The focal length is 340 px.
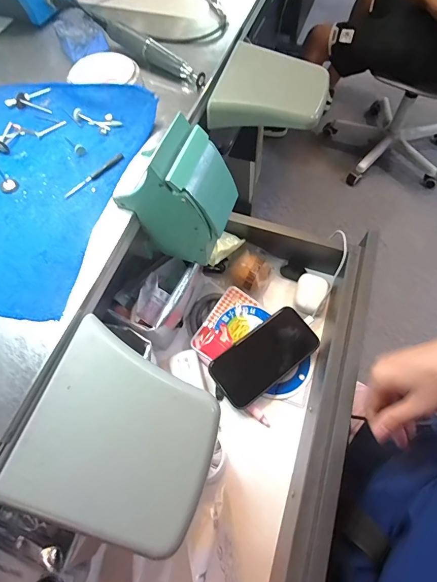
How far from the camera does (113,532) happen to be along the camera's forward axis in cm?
25.2

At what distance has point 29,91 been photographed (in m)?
0.45

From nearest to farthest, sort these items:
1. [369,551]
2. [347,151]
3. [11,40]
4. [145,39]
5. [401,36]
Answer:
[369,551] < [145,39] < [11,40] < [401,36] < [347,151]

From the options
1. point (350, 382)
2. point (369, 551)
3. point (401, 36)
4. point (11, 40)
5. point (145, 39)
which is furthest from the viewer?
point (401, 36)

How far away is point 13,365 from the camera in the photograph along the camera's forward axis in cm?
29.2

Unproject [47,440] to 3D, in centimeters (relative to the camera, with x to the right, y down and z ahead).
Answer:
(-13.3, 11.6, 26.6)

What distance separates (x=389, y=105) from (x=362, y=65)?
22.18 inches

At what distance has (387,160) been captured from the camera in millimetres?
1595

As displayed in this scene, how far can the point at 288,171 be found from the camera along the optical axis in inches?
60.99

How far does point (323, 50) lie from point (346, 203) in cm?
59.5

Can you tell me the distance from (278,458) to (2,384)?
316 millimetres

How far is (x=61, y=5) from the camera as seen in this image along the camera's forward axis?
0.54 meters

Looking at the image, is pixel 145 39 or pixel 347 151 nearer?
pixel 145 39

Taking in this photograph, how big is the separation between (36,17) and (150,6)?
0.603ft

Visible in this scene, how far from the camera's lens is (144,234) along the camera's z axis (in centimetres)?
39.1

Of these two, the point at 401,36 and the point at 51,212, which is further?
the point at 401,36

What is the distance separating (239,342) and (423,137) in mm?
1702

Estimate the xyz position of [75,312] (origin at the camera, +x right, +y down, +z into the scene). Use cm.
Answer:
(-13.1, 2.0, 31.3)

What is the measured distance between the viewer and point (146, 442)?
0.29 metres

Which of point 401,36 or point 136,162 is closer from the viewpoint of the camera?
point 136,162

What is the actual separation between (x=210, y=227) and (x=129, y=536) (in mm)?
270

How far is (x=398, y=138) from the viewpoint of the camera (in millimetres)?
1543

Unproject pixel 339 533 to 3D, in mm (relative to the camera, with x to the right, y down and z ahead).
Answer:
(121, 242, 339)
